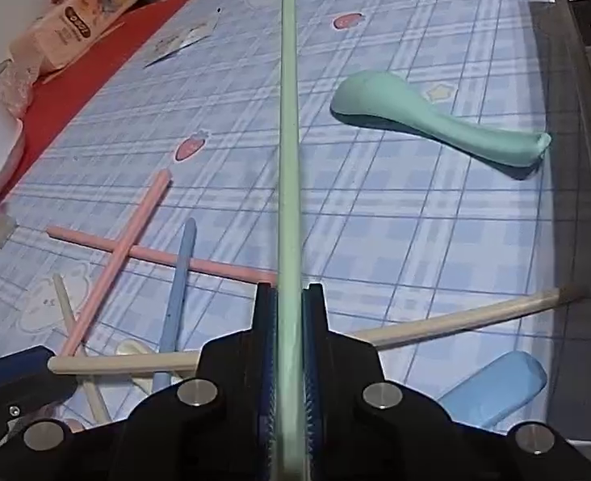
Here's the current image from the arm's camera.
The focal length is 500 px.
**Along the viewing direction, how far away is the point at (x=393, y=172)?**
The point at (x=393, y=172) lies at roughly 23.5 cm from the camera.

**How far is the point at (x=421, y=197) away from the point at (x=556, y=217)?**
The point at (x=556, y=217) lies at a distance from the point at (x=421, y=197) of about 6.3 cm.

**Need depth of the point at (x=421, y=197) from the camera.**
The z-distance from the camera to the point at (x=421, y=197) is 21.7 cm.

